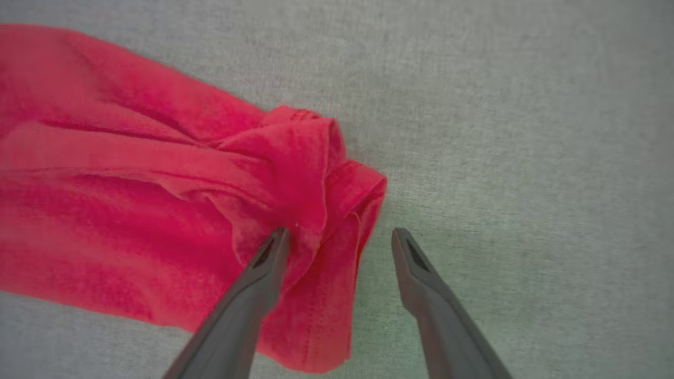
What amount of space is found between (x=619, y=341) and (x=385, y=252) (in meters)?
0.137

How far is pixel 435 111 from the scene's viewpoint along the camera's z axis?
0.137m

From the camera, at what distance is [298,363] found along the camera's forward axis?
0.116 m

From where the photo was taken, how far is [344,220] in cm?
11.9

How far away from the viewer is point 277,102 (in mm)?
138

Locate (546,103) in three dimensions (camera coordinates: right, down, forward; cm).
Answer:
(11.7, -4.8, 14.0)

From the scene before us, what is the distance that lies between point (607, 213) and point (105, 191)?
0.260m

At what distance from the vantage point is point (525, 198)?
13.3cm

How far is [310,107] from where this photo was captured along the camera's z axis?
0.454 ft

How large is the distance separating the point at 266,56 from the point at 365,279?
130 mm

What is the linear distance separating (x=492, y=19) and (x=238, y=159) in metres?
0.163

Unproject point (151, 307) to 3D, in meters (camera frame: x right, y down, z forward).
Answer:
(-0.089, 0.057, 0.123)

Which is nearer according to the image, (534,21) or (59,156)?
(59,156)

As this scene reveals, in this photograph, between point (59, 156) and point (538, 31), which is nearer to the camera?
point (59, 156)

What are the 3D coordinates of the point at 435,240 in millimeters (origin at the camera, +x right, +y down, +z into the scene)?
(50, 26, 131)

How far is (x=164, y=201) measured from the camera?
0.401ft

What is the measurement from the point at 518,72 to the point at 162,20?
204 mm

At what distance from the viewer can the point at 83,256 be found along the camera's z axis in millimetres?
122

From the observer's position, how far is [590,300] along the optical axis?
0.426 ft

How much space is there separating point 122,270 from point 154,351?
0.154ft
